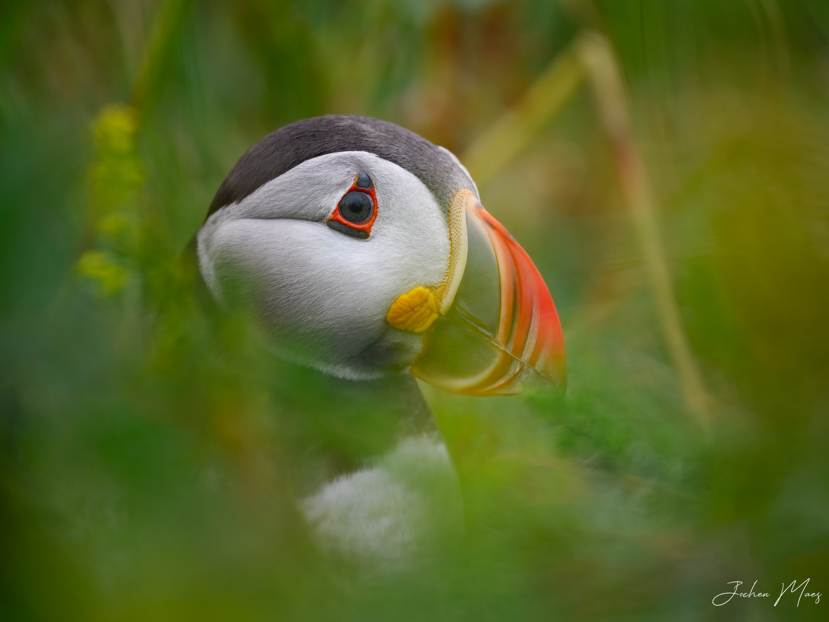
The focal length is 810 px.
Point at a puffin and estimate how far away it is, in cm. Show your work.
Pixel: (377, 318)
Edge pixels: (327, 115), (434, 546)
Span in the image = √((434 − 327)² + (546 − 115)²) = 444 px
True span ≈ 9.0 cm
Depth = focal length × true span ÷ span in the image = 810 × 9.0 ÷ 444 = 16.4 cm
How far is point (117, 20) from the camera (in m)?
0.235
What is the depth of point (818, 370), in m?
0.089
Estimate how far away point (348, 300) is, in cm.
16.4
